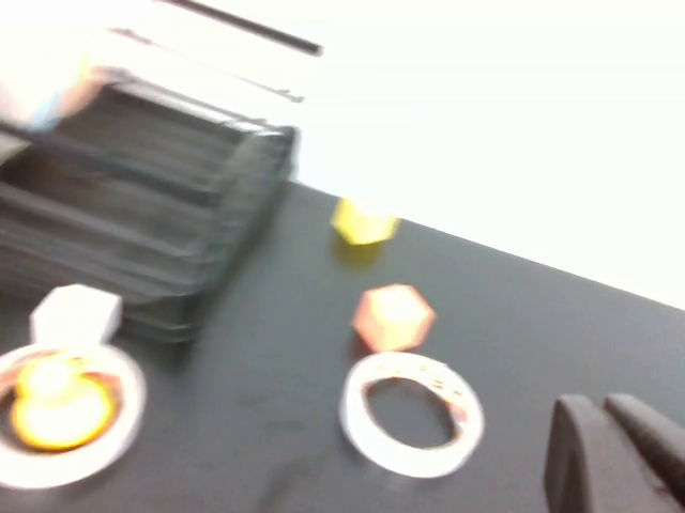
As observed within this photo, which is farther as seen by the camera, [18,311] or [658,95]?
[658,95]

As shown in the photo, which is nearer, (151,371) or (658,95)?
(151,371)

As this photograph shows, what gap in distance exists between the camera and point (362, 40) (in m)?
0.653

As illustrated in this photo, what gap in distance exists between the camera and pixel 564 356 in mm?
585

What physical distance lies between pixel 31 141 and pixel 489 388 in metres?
0.387

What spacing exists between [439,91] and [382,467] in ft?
1.298

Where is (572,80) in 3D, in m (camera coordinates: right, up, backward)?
(0.225, 0.185, -0.636)

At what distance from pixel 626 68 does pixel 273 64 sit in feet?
1.144

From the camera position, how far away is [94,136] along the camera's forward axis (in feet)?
2.120

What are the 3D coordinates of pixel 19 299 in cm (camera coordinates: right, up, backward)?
(-22.8, -2.1, -46.6)

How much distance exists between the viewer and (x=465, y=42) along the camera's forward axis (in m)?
0.636

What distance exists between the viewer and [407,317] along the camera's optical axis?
511mm

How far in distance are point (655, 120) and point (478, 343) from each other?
0.963ft

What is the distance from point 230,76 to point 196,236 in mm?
226

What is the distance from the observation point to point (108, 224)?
528 millimetres

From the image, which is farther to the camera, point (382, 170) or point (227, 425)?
point (382, 170)

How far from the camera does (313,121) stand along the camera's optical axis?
70.4cm

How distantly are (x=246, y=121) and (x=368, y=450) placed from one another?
42.0 cm

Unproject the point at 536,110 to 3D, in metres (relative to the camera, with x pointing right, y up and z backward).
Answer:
(0.197, 0.161, -0.658)

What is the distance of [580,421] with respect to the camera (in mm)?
103

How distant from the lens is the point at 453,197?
2.354 ft
